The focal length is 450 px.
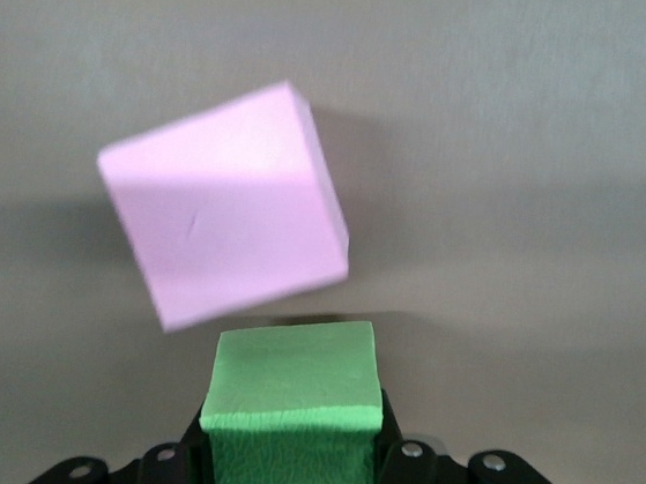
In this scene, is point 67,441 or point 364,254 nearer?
point 364,254

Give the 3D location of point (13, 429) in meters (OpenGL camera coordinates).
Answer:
(-0.159, -0.096, -0.229)

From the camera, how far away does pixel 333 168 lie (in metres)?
0.188

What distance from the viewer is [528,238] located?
188mm

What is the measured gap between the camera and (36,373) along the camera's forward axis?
0.724 feet

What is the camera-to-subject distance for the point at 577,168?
180 millimetres

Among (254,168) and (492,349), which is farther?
(492,349)

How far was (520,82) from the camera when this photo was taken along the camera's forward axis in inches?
6.91

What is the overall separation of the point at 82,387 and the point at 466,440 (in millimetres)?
188

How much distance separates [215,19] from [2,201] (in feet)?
0.415

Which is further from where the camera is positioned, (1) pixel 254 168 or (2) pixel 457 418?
(2) pixel 457 418

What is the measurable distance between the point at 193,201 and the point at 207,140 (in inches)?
0.70

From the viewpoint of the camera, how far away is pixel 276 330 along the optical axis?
0.571 feet

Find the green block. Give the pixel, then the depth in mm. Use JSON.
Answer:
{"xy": [291, 401], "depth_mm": 129}

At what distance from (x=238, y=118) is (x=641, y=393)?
210 millimetres

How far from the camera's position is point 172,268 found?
13.3 cm

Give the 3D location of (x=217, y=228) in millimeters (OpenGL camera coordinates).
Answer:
(-30, 4, -130)

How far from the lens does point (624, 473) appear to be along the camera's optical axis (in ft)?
0.675
